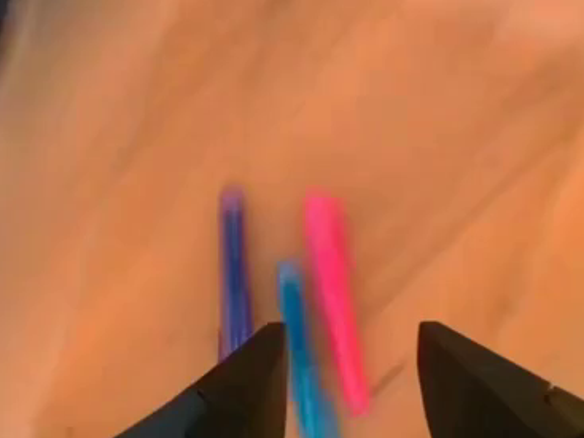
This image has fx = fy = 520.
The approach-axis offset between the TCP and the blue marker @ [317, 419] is 76 mm.
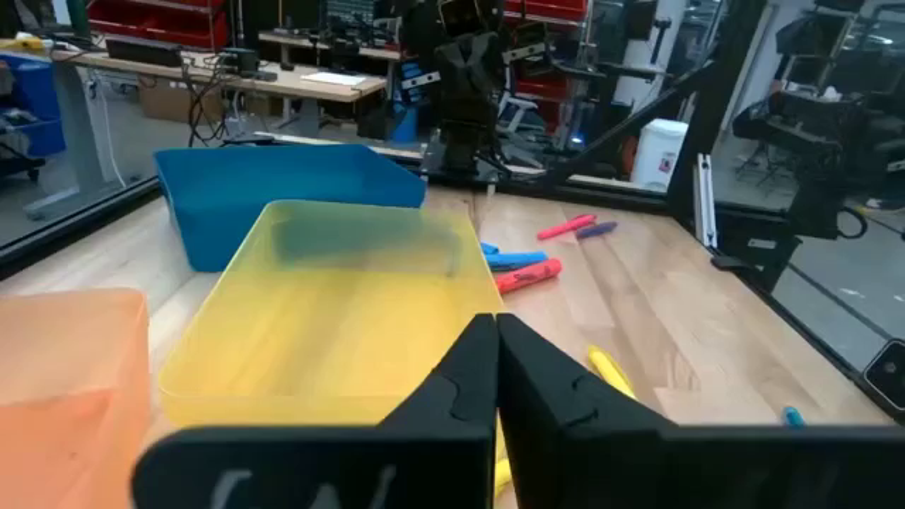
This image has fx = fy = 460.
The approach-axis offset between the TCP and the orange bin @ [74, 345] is 138 mm.
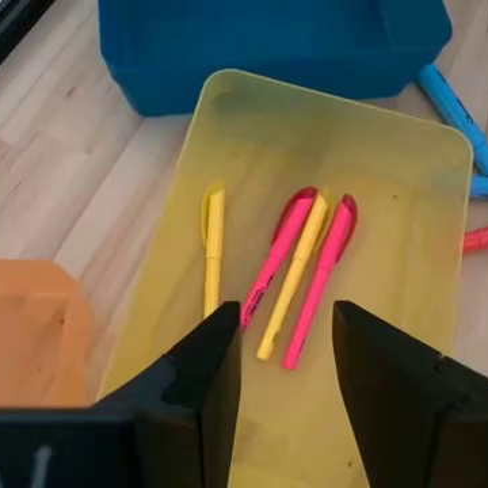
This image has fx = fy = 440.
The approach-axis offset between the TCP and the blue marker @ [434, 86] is 302 mm.
